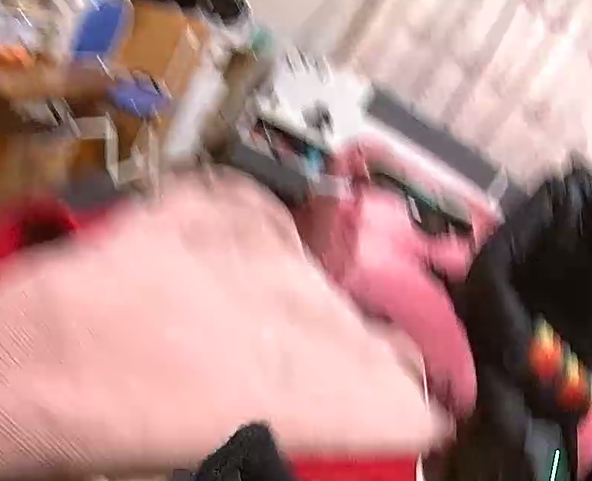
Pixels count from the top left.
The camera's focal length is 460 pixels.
range to the surface at [497, 467] (m): 0.79
lens-to-surface at [475, 36] distance (m): 2.47
depth at the surface at [499, 182] (m): 2.69
depth at the surface at [479, 159] (m): 2.67
farther from lens, the surface at [522, 60] or the surface at [532, 460]: surface at [522, 60]
camera depth of the surface at [342, 22] (m): 2.58
